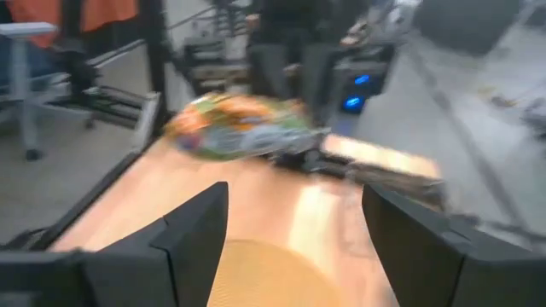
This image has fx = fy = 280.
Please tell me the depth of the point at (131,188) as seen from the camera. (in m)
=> Approximately 0.57 m.
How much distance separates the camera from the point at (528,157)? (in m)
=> Approximately 2.65 m.
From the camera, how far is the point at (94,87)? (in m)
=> Approximately 0.75 m.
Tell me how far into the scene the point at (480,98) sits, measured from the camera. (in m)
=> Approximately 3.64 m.
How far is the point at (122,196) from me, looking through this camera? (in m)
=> Approximately 0.55 m.
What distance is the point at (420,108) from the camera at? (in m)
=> Approximately 3.12 m.
